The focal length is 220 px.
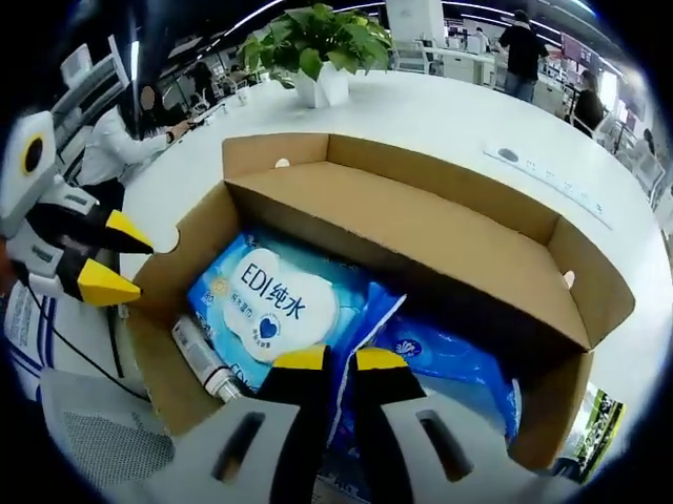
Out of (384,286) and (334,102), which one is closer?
(384,286)

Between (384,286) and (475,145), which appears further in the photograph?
(475,145)

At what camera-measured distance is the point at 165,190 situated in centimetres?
44.1

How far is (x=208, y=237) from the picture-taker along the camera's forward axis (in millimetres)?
183

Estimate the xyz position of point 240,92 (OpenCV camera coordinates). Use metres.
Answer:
(-0.446, -0.715, 0.761)

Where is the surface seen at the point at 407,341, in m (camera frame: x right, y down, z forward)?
(0.039, 0.052, 0.112)

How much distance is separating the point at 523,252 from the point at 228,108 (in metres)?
1.231

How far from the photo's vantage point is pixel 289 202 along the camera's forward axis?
14.0cm

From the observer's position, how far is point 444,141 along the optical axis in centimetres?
31.2

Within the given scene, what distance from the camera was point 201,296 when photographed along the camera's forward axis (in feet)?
0.578

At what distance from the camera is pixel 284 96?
69.9cm

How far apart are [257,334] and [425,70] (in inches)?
130.63

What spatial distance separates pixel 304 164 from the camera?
0.253m

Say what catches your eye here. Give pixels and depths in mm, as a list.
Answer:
- small tube [202, 362]: 139 mm
- lid [421, 226]: 132 mm

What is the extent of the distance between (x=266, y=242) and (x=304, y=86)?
503mm

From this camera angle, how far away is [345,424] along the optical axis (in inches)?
3.61

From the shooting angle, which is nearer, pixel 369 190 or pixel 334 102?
pixel 369 190

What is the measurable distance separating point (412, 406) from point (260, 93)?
4.076ft
